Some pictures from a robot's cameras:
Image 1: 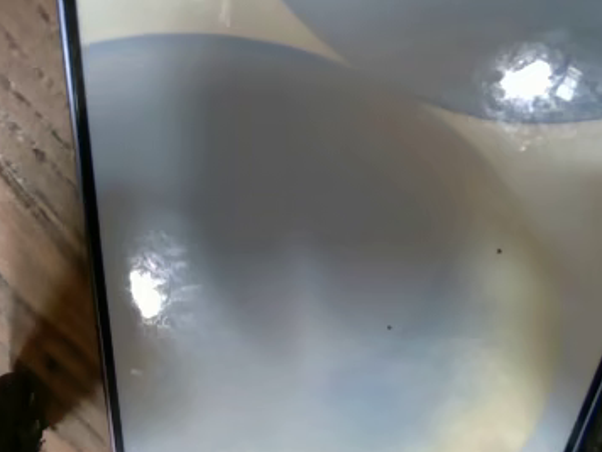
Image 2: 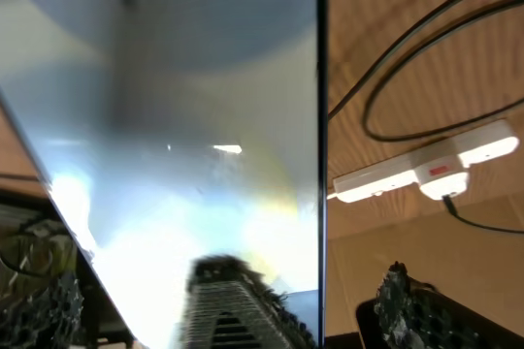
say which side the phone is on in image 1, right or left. right
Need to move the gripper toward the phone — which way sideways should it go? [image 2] left
